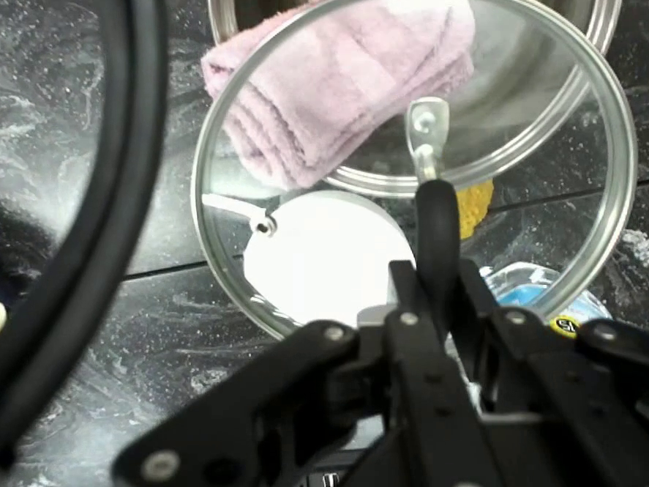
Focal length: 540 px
Are the camera and pixel (520, 209) separated by more than 170 mm? (Y/N)
Answer:
Y
Are the camera and pixel (194, 450) separated by more than 100 mm? (Y/N)
Answer:
N
Are the camera and pixel (516, 312) separated by more than 90 mm? (Y/N)
Answer:
Y
Are the camera and pixel (644, 295) separated by more than 510 mm? (Y/N)
Answer:
N
Are the camera and pixel (478, 17) separated by more than 90 mm? (Y/N)
Answer:
Y
